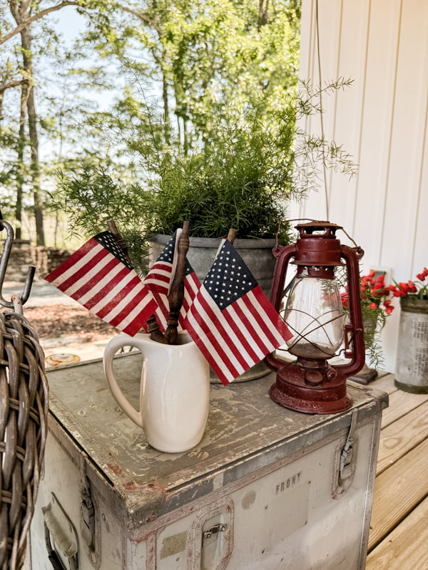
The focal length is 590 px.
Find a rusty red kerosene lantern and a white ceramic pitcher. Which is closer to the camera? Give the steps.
Rusty red kerosene lantern: pixel (317, 321), depth ≈ 95.0 cm
White ceramic pitcher: pixel (166, 391), depth ≈ 77.5 cm
Depths: 77.5 < 95.0
Closer: white ceramic pitcher
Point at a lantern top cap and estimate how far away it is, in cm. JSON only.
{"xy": [318, 229], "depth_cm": 94.0}
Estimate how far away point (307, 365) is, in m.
0.947
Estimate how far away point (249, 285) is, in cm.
83.1
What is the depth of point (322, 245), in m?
0.915
